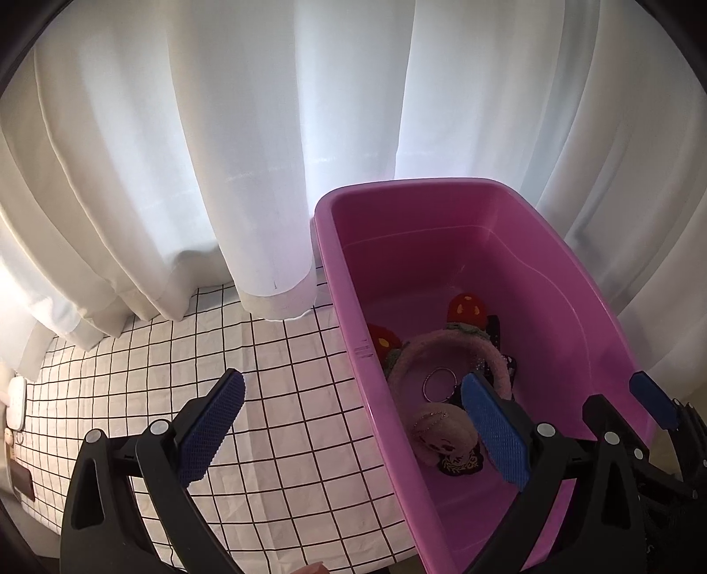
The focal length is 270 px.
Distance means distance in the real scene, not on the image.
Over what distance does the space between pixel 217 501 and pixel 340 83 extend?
0.487 m

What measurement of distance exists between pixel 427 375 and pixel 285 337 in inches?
7.89

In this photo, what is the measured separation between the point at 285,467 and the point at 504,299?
1.163 feet

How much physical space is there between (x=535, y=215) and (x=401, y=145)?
179 millimetres

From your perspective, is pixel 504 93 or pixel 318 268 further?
pixel 318 268

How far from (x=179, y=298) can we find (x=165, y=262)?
0.065 meters

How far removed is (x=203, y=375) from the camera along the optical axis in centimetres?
32.7

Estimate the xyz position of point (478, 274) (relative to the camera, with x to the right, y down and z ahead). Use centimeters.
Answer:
(18.3, -3.0, 36.7)

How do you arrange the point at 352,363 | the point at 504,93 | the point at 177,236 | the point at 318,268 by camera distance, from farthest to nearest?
the point at 318,268
the point at 177,236
the point at 504,93
the point at 352,363

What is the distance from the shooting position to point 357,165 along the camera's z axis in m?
0.270

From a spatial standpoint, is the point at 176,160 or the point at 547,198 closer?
the point at 176,160

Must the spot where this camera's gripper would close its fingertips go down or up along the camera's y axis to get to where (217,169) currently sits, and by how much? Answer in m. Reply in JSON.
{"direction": "up", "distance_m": 0.139}

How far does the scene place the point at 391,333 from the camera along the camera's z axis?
336mm

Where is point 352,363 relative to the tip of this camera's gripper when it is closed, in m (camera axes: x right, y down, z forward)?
(0.000, 0.006, 0.026)

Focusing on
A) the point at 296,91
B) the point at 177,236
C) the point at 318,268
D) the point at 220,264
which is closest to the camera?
the point at 296,91

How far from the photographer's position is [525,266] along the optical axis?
0.940 feet

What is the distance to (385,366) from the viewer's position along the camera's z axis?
12.15 inches

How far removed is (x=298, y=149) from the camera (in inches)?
8.97

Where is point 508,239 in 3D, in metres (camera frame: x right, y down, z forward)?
(0.199, -0.071, 0.304)

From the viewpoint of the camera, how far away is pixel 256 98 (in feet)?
0.509

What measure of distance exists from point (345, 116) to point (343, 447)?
1.201ft

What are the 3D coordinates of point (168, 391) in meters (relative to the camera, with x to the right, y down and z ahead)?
(-0.266, 0.139, 0.307)

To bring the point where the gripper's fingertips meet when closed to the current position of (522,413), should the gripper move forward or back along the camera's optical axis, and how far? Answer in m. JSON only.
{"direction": "back", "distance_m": 0.058}

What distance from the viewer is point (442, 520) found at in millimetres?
224

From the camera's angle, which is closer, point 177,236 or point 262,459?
point 262,459

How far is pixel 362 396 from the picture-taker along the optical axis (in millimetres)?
147

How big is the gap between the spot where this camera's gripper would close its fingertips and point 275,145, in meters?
0.185
